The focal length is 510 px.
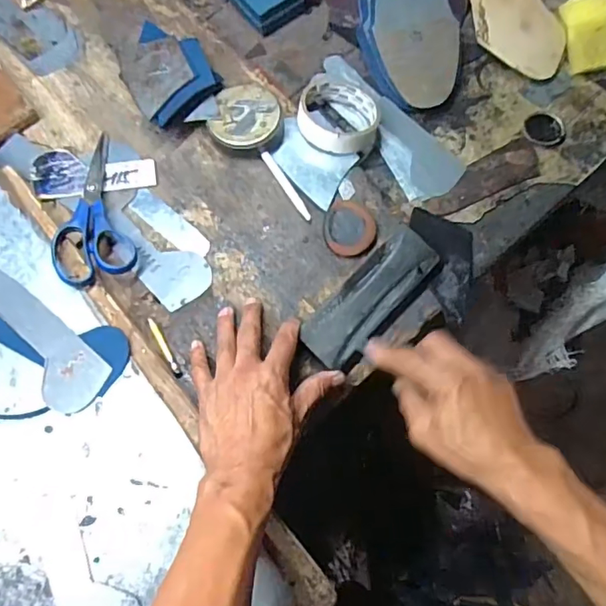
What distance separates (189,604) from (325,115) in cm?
47.5

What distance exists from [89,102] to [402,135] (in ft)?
1.12

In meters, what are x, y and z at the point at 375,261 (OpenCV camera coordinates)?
(0.070, -0.040, 0.487)

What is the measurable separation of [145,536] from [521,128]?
0.55m

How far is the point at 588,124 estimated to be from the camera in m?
0.56

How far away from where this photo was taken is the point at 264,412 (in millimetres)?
390

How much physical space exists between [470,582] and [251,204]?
116.0 cm

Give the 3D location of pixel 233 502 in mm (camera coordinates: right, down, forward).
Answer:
(-46, 131, 336)

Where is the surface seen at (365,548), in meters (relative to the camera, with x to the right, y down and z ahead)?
(0.149, 0.581, 1.206)

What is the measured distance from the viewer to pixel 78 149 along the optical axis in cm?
53.8

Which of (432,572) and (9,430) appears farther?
(432,572)

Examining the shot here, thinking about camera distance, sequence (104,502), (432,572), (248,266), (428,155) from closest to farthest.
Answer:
(104,502) < (248,266) < (428,155) < (432,572)

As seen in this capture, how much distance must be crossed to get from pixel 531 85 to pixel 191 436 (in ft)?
1.72

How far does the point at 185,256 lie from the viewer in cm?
50.0

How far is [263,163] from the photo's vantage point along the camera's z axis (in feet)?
1.73

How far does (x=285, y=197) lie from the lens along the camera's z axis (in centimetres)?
51.5

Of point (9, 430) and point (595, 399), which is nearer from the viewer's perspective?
point (9, 430)

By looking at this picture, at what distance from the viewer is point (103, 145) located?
0.53m

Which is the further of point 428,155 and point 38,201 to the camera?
point 428,155

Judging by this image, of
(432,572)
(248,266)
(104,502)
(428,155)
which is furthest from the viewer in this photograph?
(432,572)

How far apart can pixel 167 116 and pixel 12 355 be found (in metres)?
0.27

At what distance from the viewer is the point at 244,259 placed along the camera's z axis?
1.634ft

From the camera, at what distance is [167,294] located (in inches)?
19.24
